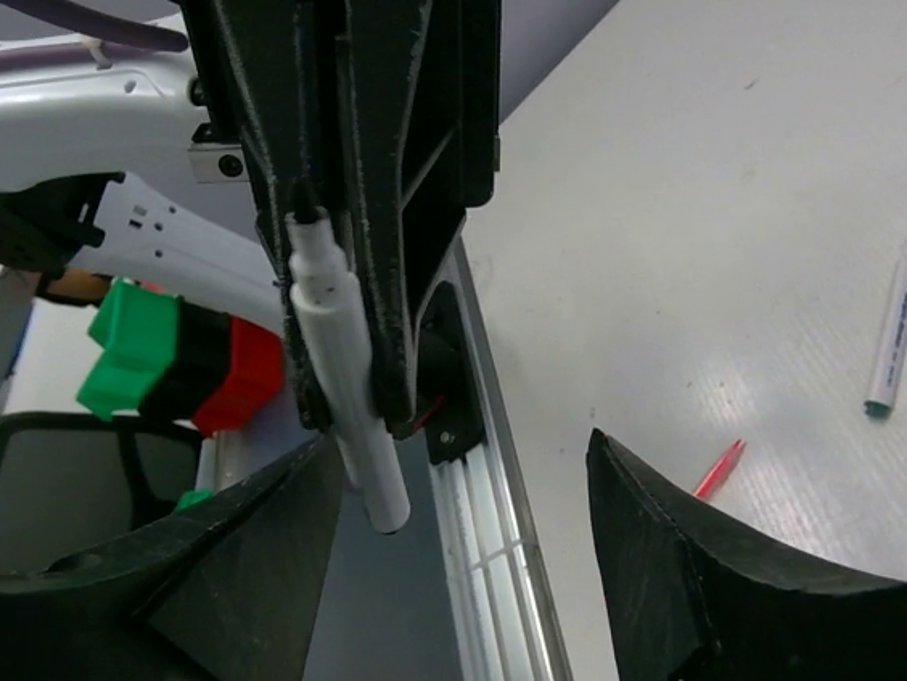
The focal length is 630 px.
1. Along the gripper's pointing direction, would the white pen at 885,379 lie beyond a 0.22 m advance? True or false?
False
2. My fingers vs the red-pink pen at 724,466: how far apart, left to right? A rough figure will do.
Right: 0.16 m
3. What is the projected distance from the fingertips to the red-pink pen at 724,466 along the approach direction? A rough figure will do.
Roughly 0.13 m
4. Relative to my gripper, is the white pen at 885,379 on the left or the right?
Right
